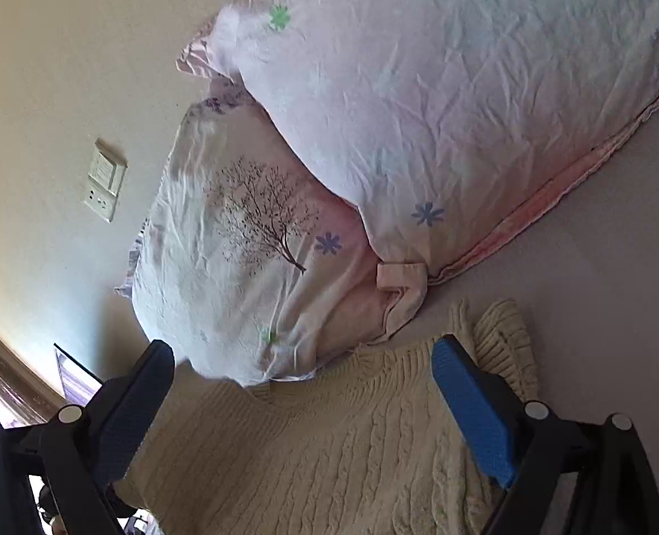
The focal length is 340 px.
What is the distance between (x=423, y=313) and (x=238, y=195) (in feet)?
0.733

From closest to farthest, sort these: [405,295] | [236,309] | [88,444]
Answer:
[88,444], [405,295], [236,309]

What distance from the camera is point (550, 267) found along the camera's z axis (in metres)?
0.203

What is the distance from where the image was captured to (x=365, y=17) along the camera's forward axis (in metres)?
0.183

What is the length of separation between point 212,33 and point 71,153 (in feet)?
1.447

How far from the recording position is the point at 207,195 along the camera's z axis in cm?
36.0

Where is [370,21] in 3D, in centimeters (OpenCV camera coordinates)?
(3.1, -16.0, 18.2)

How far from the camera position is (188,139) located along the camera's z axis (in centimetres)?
35.3

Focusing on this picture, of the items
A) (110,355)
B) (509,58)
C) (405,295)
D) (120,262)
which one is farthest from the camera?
(110,355)

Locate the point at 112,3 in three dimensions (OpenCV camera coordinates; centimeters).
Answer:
(-32.1, -39.5, 32.1)

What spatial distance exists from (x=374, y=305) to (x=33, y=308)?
5.155 feet

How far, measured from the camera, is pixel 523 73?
0.530ft

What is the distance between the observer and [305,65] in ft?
0.760

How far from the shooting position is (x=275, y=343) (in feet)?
1.299

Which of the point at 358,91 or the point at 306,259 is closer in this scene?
the point at 358,91

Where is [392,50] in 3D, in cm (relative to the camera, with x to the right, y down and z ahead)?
(4.3, -13.9, 18.8)

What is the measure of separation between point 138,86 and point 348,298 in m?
0.444

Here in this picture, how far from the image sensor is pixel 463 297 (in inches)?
10.75

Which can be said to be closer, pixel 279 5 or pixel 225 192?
pixel 279 5

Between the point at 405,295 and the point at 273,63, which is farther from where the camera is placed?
the point at 405,295

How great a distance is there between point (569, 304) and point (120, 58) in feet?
2.032

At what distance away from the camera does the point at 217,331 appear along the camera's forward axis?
429 millimetres

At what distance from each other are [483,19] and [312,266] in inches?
10.77
